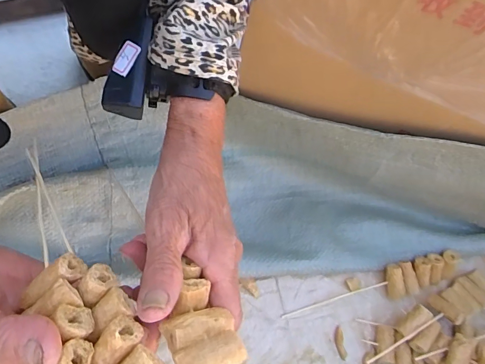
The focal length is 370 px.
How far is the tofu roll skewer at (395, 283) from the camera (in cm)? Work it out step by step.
Endpoints: (282, 314), (457, 268)
True size ~ 21.2 cm
Size in the image = sqrt((457 - 282)**2 + (314 - 268)**2) = 181 px
Depth = focal length * true size / size in the image = 370 * 21.2 / 181 = 43.3 cm
